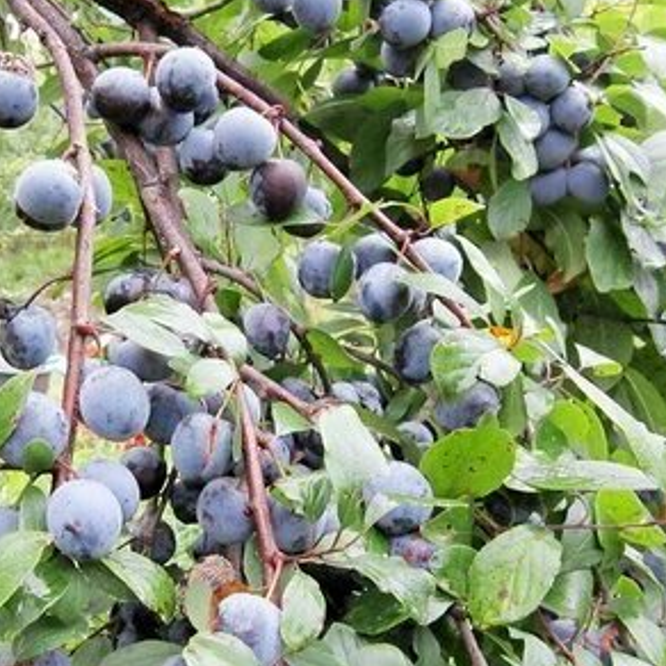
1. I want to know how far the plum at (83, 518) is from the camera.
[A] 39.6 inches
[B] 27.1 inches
[B] 27.1 inches
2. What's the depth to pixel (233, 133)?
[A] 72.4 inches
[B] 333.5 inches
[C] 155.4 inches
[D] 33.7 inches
[D] 33.7 inches
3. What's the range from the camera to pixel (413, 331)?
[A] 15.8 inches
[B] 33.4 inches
[B] 33.4 inches
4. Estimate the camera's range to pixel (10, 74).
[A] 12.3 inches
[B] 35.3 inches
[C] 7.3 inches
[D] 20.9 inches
[B] 35.3 inches
